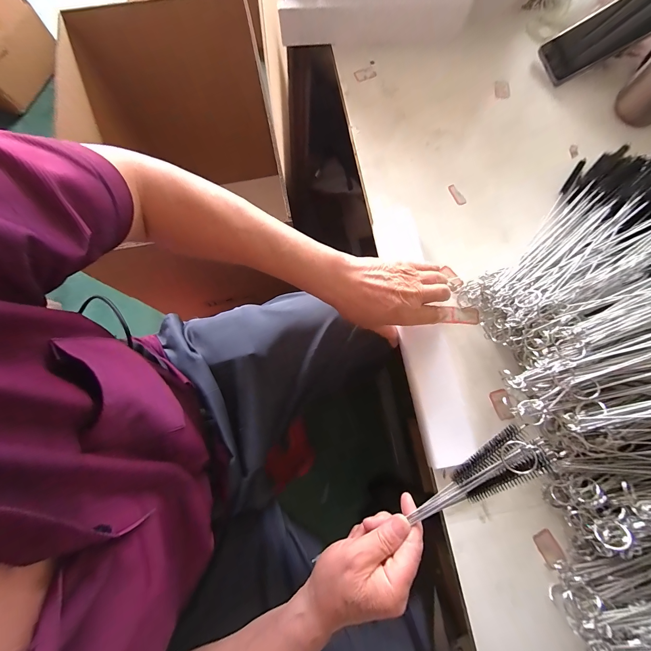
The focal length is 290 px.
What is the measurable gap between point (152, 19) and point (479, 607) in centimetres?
122.4

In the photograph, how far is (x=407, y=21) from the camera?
47.6cm

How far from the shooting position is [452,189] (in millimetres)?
437

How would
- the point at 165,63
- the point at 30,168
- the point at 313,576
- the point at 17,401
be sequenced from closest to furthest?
1. the point at 17,401
2. the point at 30,168
3. the point at 313,576
4. the point at 165,63

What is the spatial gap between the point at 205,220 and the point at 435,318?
271mm

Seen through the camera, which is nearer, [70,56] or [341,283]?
[341,283]

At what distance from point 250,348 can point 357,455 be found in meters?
0.403

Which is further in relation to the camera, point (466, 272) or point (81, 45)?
point (81, 45)

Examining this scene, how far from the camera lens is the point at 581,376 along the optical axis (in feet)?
0.974

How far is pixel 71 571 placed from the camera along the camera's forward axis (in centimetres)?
16.8

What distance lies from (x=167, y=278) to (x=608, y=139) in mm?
805

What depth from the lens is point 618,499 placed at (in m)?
0.286

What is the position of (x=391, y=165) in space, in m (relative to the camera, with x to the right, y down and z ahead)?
(0.102, -0.249, 0.453)

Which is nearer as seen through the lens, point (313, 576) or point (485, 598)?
point (313, 576)

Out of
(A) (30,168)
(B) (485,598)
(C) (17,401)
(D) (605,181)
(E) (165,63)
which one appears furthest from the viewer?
(E) (165,63)

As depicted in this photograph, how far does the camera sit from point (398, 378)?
708 millimetres

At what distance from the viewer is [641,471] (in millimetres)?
294

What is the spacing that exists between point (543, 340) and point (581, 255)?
119 millimetres

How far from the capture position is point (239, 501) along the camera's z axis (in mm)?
381

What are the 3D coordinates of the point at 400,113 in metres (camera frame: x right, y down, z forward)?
(0.122, -0.343, 0.471)

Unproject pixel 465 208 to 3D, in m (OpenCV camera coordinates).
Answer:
(0.207, -0.173, 0.431)

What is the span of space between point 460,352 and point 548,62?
510 millimetres

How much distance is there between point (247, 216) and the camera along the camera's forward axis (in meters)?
0.301
